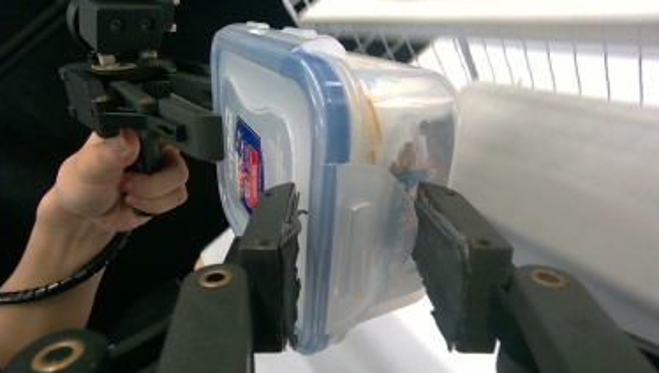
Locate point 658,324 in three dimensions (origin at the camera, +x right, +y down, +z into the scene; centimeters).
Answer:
(19.6, 8.3, 22.9)

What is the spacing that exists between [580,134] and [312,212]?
1.065 feet

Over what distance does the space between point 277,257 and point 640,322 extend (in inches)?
10.48

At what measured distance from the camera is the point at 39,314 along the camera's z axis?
307 mm

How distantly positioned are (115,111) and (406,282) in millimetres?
176

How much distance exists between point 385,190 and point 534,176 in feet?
0.915

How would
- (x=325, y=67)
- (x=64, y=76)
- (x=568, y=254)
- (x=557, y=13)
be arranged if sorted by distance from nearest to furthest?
(x=325, y=67)
(x=557, y=13)
(x=64, y=76)
(x=568, y=254)

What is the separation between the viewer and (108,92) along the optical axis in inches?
8.59

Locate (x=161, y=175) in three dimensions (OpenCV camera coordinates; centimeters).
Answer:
(-11.6, -0.8, 26.2)

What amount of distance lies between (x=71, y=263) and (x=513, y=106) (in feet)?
1.423

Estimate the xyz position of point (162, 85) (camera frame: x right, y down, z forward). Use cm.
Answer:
(-10.5, -6.4, 24.0)

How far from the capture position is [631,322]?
237 millimetres

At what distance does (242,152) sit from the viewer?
0.169 meters

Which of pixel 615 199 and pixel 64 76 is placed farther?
pixel 615 199

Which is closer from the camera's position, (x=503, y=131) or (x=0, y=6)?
(x=503, y=131)

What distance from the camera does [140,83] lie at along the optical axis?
9.31 inches

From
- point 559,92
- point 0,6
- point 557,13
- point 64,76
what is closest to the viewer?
point 557,13

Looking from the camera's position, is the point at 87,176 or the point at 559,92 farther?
the point at 559,92

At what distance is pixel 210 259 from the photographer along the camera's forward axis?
0.533 meters

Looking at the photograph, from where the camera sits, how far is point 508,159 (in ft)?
1.160

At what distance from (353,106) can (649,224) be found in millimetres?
267

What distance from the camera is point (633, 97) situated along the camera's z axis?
13.16 inches

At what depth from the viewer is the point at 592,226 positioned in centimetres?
27.3
